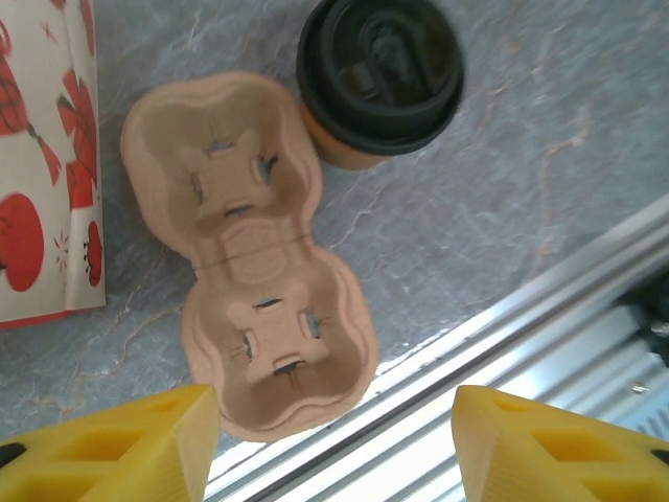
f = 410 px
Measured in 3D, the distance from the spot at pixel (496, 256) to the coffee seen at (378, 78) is 17.4 cm.
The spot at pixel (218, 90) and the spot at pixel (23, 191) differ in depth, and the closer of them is the spot at pixel (23, 191).
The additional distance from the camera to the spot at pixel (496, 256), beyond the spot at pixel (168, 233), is 7.9 cm.
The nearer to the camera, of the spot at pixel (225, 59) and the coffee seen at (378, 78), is the coffee seen at (378, 78).
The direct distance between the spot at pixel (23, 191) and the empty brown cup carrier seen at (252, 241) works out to 11.0 cm.
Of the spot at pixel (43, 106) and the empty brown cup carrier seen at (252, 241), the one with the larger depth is the empty brown cup carrier seen at (252, 241).
